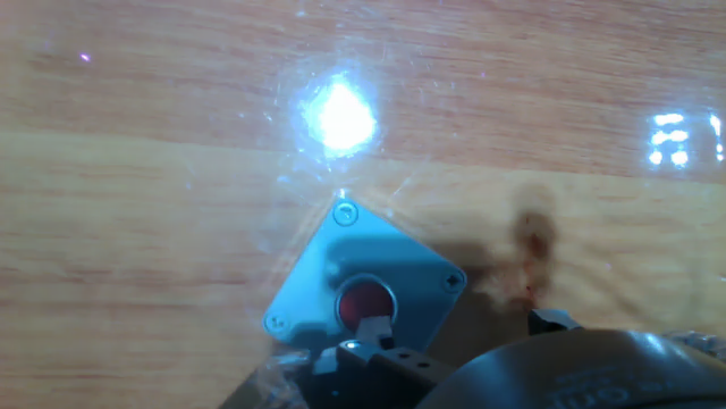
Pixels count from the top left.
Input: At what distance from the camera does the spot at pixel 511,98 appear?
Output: 328 millimetres.
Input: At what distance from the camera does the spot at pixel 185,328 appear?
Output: 322 millimetres.
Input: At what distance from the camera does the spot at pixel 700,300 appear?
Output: 343 millimetres.
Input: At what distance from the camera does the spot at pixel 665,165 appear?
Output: 337 millimetres.
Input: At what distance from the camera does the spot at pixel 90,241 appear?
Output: 316 millimetres.
